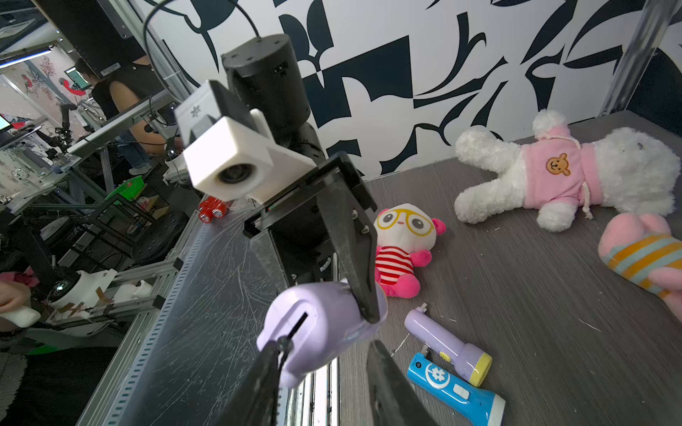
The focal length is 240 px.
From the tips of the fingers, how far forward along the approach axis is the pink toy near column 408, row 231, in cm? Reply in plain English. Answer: The fingertips would draw level with the pink toy near column 408, row 231 after a forward move of 33.4 centimetres.
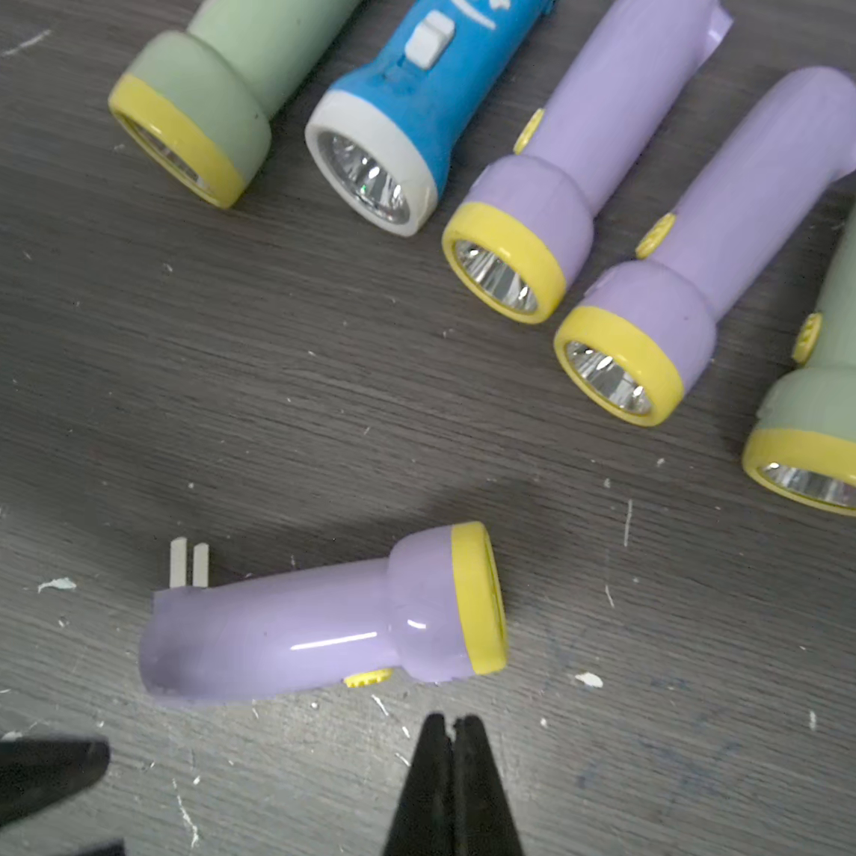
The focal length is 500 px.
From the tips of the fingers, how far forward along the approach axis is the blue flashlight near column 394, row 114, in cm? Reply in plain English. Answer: The fingertips would draw level with the blue flashlight near column 394, row 114 after a forward move of 11.7 centimetres.
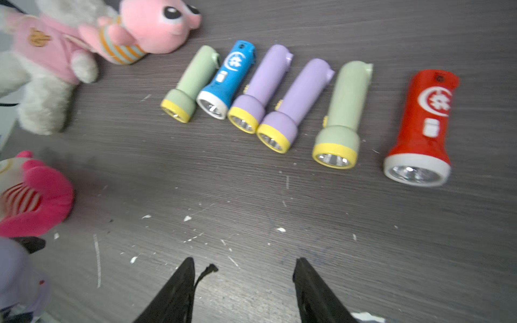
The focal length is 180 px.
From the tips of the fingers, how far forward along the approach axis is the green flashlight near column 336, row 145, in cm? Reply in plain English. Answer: The fingertips would draw level with the green flashlight near column 336, row 145 after a forward move of 11.5 centimetres.
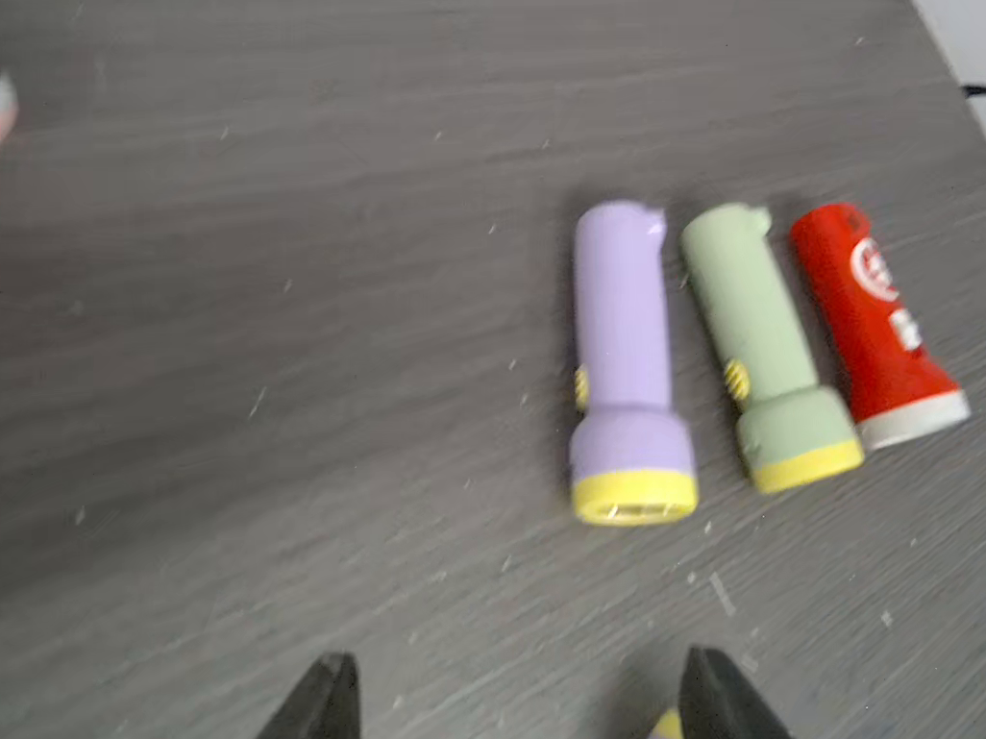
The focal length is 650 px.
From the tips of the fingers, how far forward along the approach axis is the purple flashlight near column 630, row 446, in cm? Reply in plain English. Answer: The fingertips would draw level with the purple flashlight near column 630, row 446 after a forward move of 12.2 centimetres.
